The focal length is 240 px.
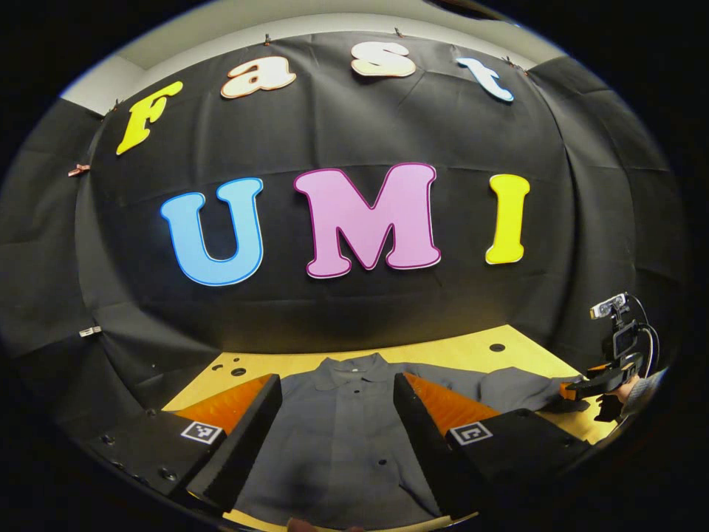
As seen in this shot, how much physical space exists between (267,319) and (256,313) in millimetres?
40

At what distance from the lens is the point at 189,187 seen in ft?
1.707

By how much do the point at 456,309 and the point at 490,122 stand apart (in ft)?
2.272

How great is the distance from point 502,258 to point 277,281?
2.256 ft

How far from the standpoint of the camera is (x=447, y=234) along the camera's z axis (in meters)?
0.613

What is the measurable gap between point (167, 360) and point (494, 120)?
150.7 centimetres

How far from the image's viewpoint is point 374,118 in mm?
522

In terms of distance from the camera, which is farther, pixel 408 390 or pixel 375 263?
pixel 375 263

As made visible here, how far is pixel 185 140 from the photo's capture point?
0.479 meters

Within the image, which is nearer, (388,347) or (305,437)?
(305,437)

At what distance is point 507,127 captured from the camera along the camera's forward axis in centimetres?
51.3

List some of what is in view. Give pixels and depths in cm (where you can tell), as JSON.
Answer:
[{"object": "light wooden bench", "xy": [458, 360], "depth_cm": 61.8}, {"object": "pale wall strip", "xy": [177, 44]}]

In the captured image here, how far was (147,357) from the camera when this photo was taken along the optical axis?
0.582 meters

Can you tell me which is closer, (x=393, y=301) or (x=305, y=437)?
(x=305, y=437)

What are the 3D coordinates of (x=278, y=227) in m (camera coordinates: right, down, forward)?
(-0.197, -0.114, 0.590)

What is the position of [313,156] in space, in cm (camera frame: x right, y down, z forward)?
(-10.2, -32.4, 54.7)

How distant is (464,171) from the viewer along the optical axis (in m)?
0.562

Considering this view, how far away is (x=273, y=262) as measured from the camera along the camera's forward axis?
0.615 metres
